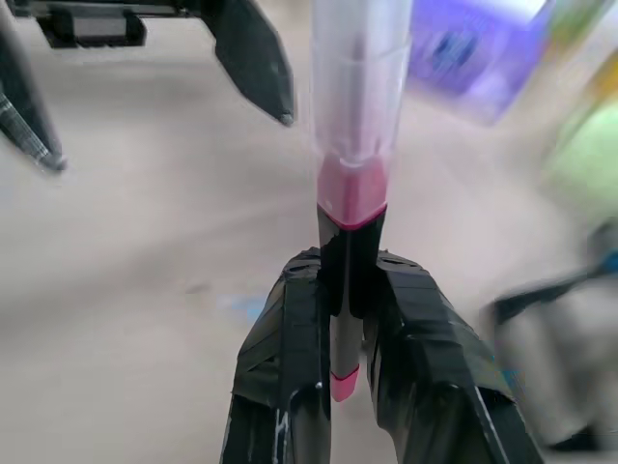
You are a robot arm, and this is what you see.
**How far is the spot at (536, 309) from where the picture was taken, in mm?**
Roughly 209 mm.

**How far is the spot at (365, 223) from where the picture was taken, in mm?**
Roughly 69 mm.

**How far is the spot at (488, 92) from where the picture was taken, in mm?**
Roughly 295 mm.

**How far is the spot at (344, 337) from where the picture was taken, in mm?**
Roughly 89 mm.

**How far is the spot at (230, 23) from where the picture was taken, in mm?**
Roughly 151 mm.

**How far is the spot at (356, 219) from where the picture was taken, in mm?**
Roughly 68 mm.

